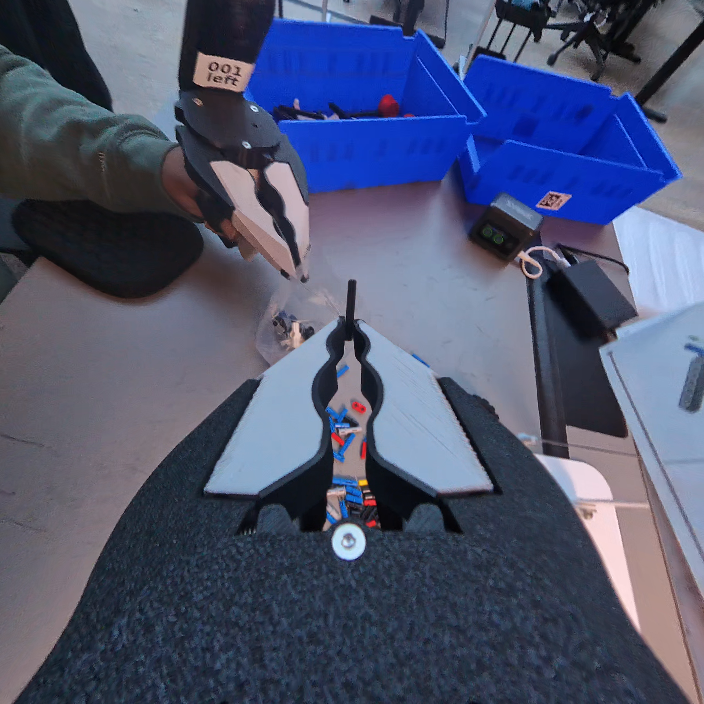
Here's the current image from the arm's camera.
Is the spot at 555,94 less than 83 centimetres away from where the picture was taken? Yes.
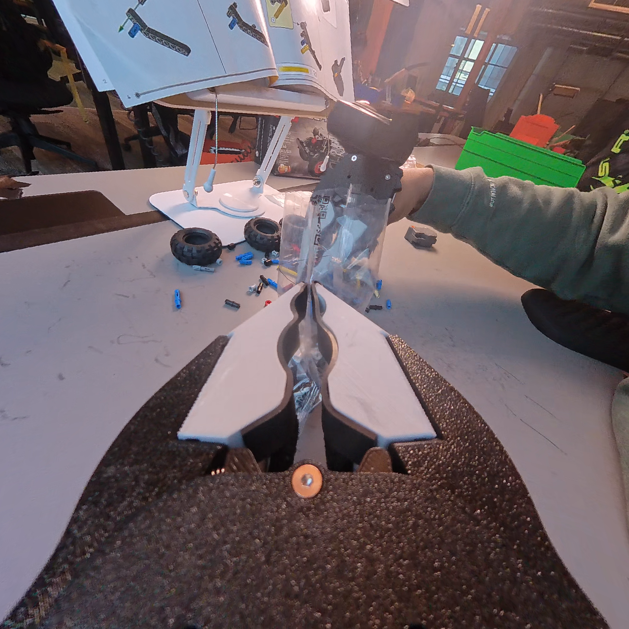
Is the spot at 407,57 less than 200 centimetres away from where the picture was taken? No.
